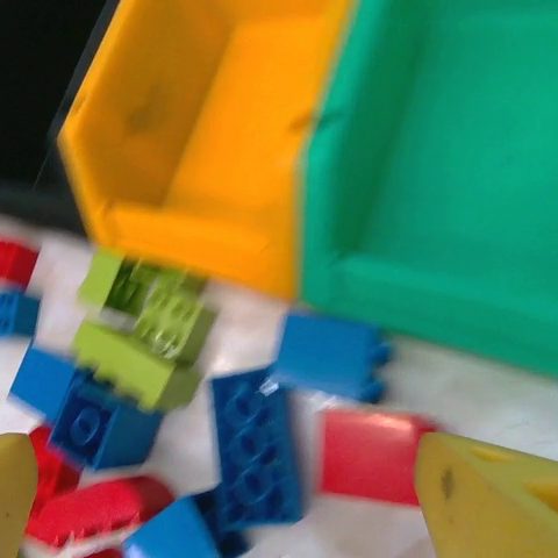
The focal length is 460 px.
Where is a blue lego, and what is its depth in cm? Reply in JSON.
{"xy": [258, 493], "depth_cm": 19.2}
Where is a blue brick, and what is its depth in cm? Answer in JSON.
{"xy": [100, 429], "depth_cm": 21.4}
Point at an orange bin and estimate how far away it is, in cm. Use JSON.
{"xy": [198, 101], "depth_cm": 28.5}
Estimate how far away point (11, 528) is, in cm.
8.4
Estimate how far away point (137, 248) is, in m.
0.235
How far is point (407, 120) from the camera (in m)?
0.226
